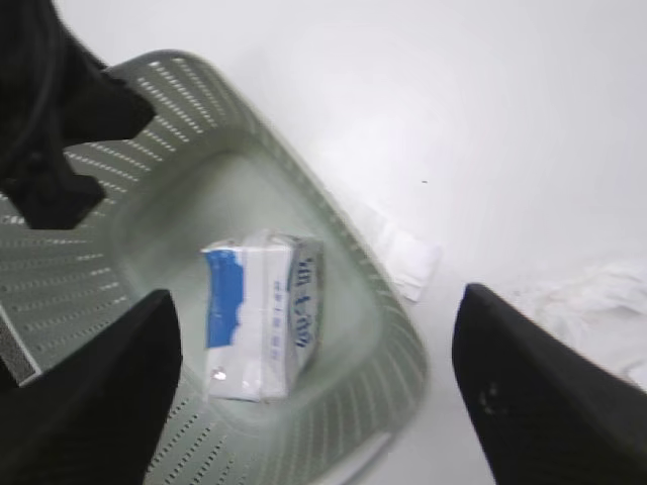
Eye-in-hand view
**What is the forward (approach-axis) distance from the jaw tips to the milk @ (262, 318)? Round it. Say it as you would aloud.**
eleven centimetres

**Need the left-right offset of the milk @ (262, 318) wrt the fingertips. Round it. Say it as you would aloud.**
three centimetres left

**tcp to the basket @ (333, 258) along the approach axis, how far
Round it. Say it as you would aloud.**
twenty centimetres

